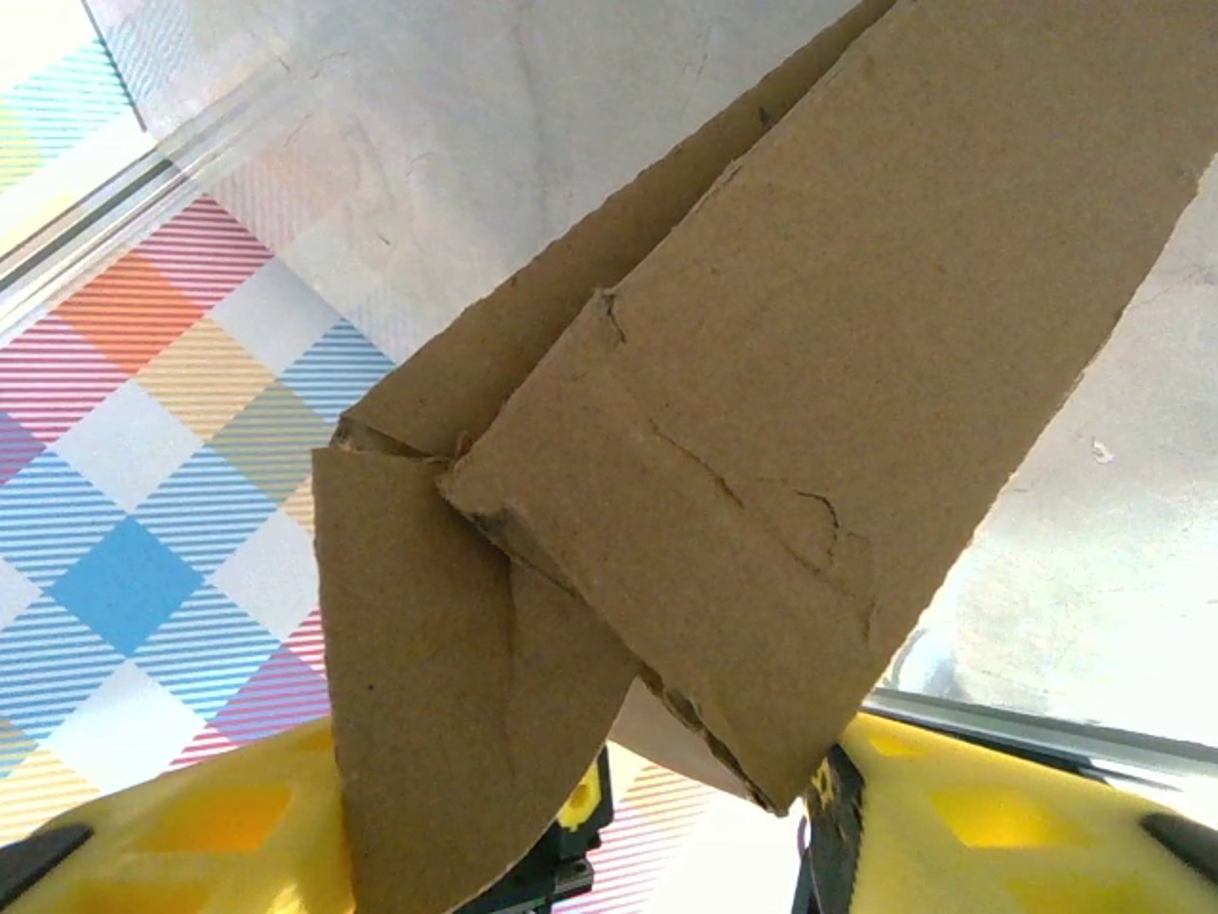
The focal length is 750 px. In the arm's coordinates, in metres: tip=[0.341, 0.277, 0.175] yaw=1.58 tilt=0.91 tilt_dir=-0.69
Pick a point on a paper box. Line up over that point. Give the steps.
Paper box: at (733, 423)
Going straight down, the gripper lands at: (1127, 67)
Error right in the picture ≈ -0.009 m
Error up in the picture ≈ 0.025 m (measured parallel to the ground, though from here the point appears below the landing spot)
Picture right, in the arm's axes = (cos(yaw), sin(yaw)) = (cos(1.58), sin(1.58)) = (-0.009, 1.000)
Picture up, in the arm's axes = (-sin(yaw), cos(yaw)) = (-1.000, -0.009)
Move = error right × picture right + error up × picture up = -0.009 × (-0.009, 1.000) + 0.025 × (-1.000, -0.009) = (-0.025, -0.009) m
Goal = tip + move = (0.341, 0.277) + (-0.025, -0.009) = (0.316, 0.268) m
Length of the move = √((-0.025)² + (-0.009)²) = 0.027 m
Already lined up (within 0.02 m)? 0.027 ≥ 0.02, so no
